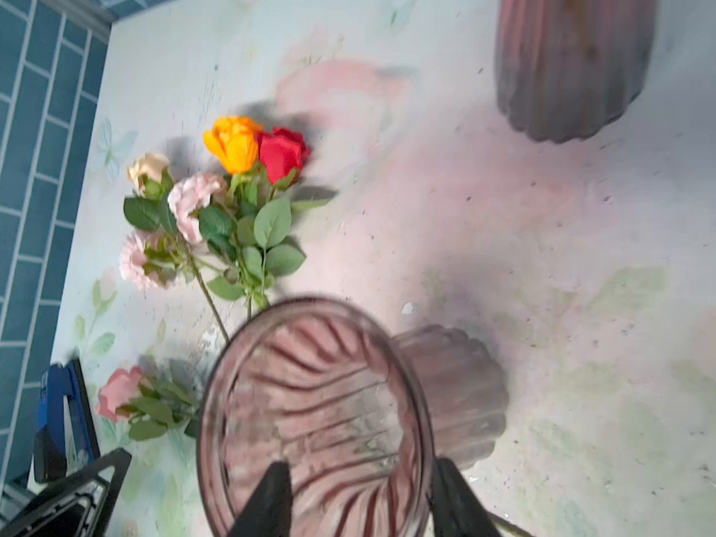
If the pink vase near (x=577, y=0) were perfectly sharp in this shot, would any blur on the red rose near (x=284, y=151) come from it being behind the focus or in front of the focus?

behind the focus

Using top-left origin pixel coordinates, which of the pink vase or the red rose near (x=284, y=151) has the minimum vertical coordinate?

the pink vase

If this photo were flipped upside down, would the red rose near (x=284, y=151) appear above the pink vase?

yes

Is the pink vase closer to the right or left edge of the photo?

right

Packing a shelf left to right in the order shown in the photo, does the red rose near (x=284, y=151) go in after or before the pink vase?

before

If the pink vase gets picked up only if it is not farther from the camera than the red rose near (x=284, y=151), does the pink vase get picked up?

yes

